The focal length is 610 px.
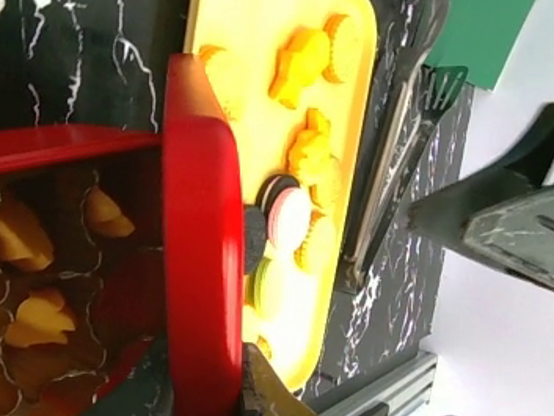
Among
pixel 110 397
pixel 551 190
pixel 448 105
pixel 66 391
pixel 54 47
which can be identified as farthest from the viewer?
pixel 448 105

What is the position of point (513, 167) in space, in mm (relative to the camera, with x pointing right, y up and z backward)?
(130, 22, -353)

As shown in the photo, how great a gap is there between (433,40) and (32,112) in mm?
408

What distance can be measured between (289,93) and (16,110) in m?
0.200

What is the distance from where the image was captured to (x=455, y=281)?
890 mm

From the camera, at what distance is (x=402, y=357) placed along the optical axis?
2.612ft

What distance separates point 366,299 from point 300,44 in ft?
0.995

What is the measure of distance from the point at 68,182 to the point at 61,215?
13 millimetres

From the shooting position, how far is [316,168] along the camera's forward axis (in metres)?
0.449

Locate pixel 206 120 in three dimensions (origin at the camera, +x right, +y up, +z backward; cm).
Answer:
(-1.3, 1.5, -11.0)

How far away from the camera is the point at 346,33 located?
0.464 metres

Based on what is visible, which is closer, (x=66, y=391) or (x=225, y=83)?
(x=66, y=391)

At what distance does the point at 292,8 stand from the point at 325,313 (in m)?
0.240

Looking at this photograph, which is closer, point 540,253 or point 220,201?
point 220,201

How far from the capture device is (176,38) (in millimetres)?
327

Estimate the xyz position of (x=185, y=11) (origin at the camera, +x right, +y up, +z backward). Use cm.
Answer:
(-4.9, 10.3, -33.0)

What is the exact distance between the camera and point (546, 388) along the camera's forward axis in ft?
2.744

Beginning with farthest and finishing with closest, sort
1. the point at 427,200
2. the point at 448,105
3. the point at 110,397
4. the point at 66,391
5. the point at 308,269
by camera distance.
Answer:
1. the point at 448,105
2. the point at 308,269
3. the point at 427,200
4. the point at 66,391
5. the point at 110,397

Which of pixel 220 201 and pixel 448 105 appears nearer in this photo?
pixel 220 201

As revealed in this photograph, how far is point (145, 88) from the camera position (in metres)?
0.312

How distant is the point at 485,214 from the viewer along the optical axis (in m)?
0.280

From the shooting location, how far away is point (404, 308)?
0.735m

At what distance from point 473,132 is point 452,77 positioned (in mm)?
247
